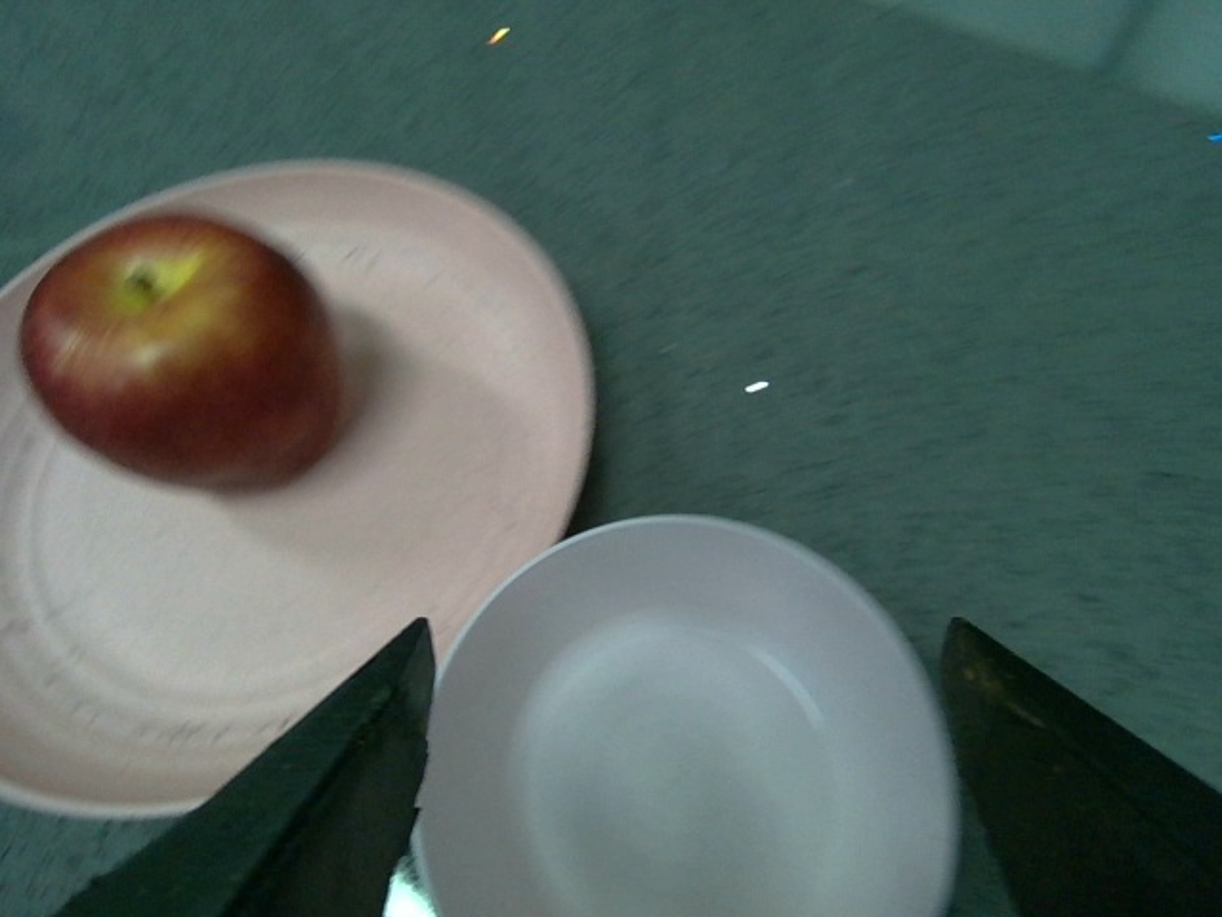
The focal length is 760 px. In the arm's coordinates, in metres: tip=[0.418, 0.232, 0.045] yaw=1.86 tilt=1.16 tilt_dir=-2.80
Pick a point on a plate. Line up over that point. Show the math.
Plate: pixel (176, 621)
Going straight down, the gripper lands at: (683, 841)
Error right in the picture ≈ -0.167 m
Error up in the picture ≈ 0.065 m
Picture right, in the arm's axes = (cos(yaw), sin(yaw)) = (cos(1.86), sin(1.86)) = (-0.285, 0.958)
Picture up, in the arm's axes = (-sin(yaw), cos(yaw)) = (-0.958, -0.285)
Move = error right × picture right + error up × picture up = -0.167 × (-0.285, 0.958) + 0.065 × (-0.958, -0.285) = (-0.015, -0.179) m
Goal = tip + move = (0.418, 0.232) + (-0.015, -0.179) = (0.403, 0.053) m
Distance to move = √((-0.015)² + (-0.179)²) = 0.180 m
Lined up to begin with (within 0.02 m)? 0.180 ≥ 0.02, so no
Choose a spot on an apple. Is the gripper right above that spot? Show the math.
Apple: pixel (180, 348)
Going straight down, the gripper lands at: (683, 841)
Error right in the picture ≈ -0.131 m
Error up in the picture ≈ 0.106 m
Picture right, in the arm's axes = (cos(yaw), sin(yaw)) = (cos(1.86), sin(1.86)) = (-0.285, 0.958)
Picture up, in the arm's axes = (-sin(yaw), cos(yaw)) = (-0.958, -0.285)
Move = error right × picture right + error up × picture up = -0.131 × (-0.285, 0.958) + 0.106 × (-0.958, -0.285) = (-0.064, -0.156) m
Goal = tip + move = (0.418, 0.232) + (-0.064, -0.156) = (0.354, 0.076) m
Distance to move = √((-0.064)² + (-0.156)²) = 0.169 m
Lined up (within 0.02 m)? 0.169 ≥ 0.02, so no
